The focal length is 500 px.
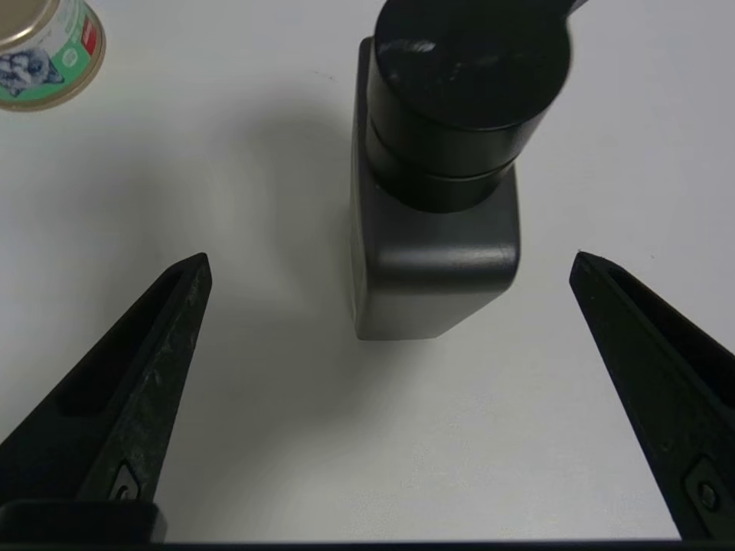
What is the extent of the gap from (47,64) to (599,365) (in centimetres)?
27.0

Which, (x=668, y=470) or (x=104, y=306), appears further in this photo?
(x=104, y=306)

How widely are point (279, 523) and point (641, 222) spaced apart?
0.21 metres

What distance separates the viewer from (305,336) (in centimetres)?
21.1

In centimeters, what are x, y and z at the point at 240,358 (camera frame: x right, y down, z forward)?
(-5.4, 3.5, 20.7)

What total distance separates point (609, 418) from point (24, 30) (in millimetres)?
288

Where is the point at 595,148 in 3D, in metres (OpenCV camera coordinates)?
(0.111, -0.062, 0.245)

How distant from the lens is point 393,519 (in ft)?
0.64

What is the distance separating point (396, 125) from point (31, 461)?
0.251ft

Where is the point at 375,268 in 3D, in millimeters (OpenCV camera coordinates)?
(2, -2, 117)

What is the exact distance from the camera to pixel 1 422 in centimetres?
19.3

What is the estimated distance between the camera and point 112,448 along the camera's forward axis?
0.07 m

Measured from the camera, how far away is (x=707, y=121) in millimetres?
255

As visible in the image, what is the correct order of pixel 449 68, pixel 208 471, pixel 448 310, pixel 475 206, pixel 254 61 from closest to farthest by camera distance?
1. pixel 449 68
2. pixel 475 206
3. pixel 448 310
4. pixel 208 471
5. pixel 254 61

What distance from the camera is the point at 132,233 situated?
217 millimetres

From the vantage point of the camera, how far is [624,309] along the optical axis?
0.10 metres

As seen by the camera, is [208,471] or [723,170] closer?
[208,471]

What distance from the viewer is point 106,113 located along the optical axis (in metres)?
0.23

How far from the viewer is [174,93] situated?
237mm

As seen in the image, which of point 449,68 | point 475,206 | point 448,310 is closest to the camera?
point 449,68

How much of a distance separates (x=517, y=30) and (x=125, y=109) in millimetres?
210

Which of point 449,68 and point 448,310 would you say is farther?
point 448,310

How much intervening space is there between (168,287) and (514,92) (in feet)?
0.26
